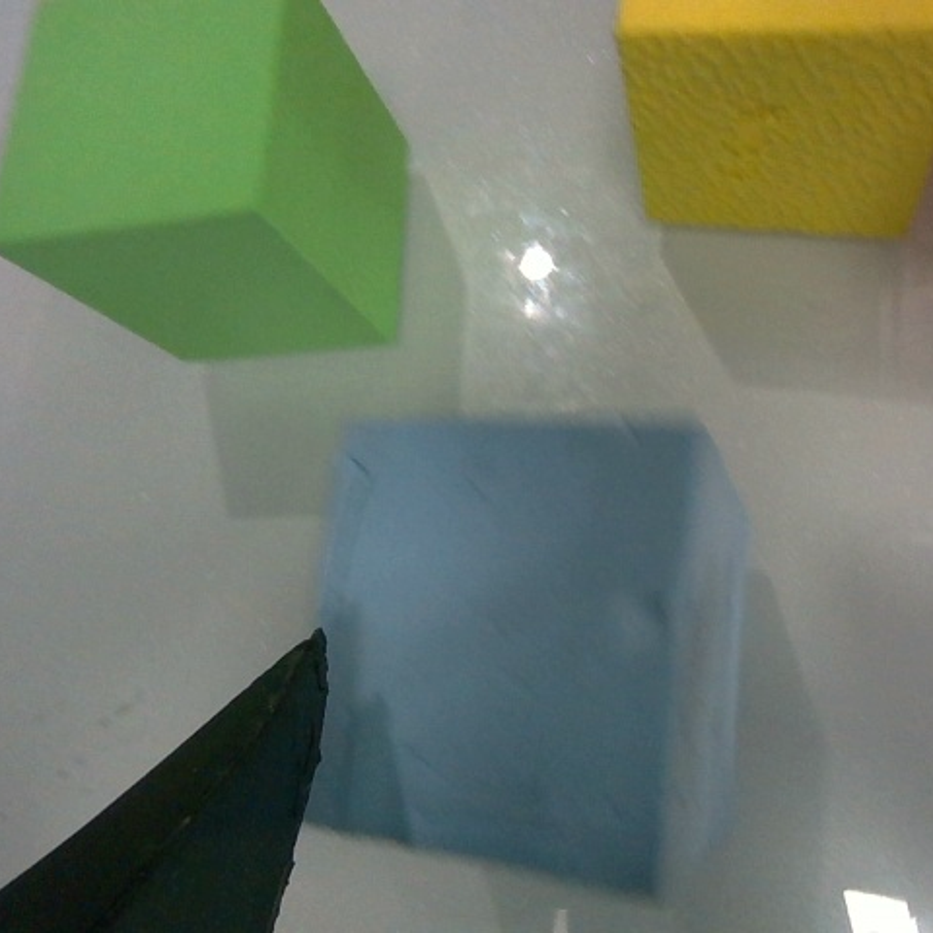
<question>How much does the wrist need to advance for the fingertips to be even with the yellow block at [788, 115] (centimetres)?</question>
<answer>The approach depth from the fingertips to the yellow block at [788, 115] is about 8.5 cm.</answer>
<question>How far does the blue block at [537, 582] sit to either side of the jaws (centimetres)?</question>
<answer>For the fingers to line up with the blue block at [537, 582], the hand should shift 1.0 cm to the left.</answer>
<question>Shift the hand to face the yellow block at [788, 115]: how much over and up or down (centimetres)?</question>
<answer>Getting the TCP in line with the yellow block at [788, 115] takes 3.6 cm to the right and 5.6 cm up.</answer>
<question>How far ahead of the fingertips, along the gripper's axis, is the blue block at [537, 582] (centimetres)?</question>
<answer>The axial distance from the jaws to the blue block at [537, 582] is 1.0 cm.</answer>
